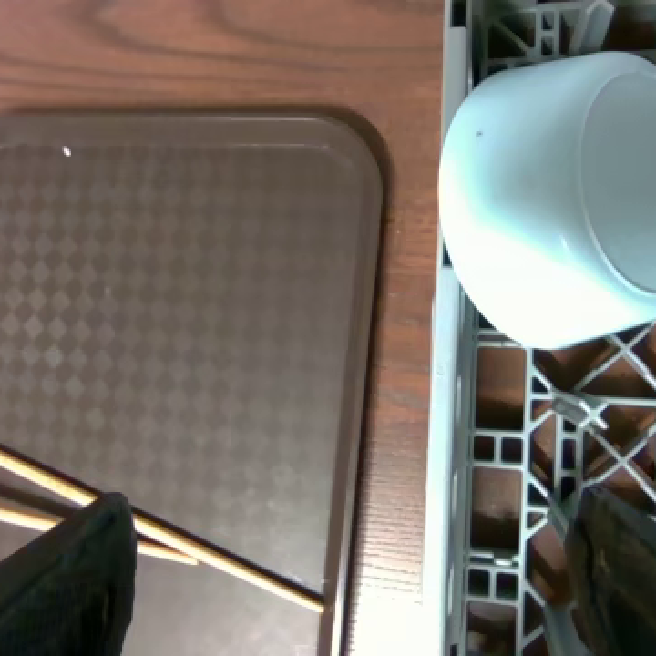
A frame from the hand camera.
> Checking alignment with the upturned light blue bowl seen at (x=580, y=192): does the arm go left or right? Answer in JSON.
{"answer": "right"}
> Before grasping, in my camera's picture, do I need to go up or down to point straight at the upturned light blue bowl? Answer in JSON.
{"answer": "up"}
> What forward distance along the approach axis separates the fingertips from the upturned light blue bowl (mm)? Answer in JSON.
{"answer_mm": 126}
